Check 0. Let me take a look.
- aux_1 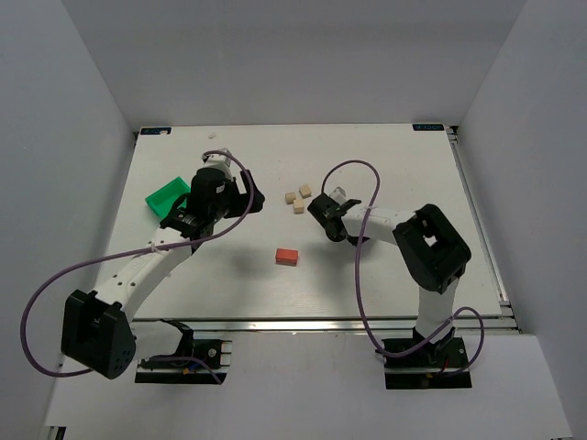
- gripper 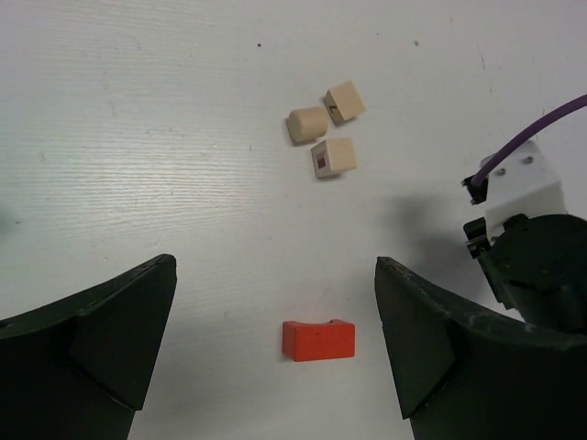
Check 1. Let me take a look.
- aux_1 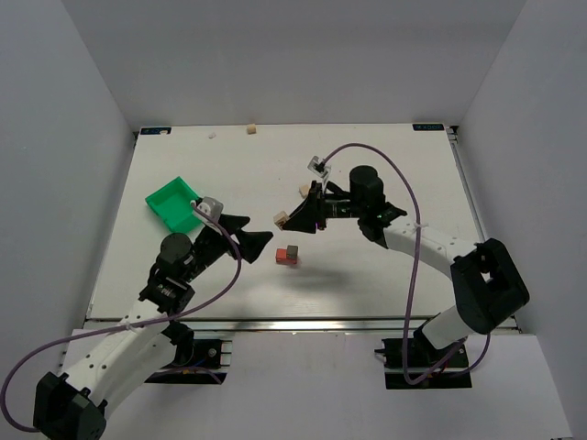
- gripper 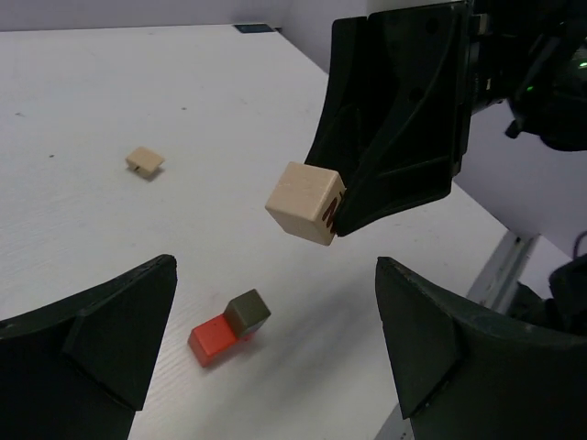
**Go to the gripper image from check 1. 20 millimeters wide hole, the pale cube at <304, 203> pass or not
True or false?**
False

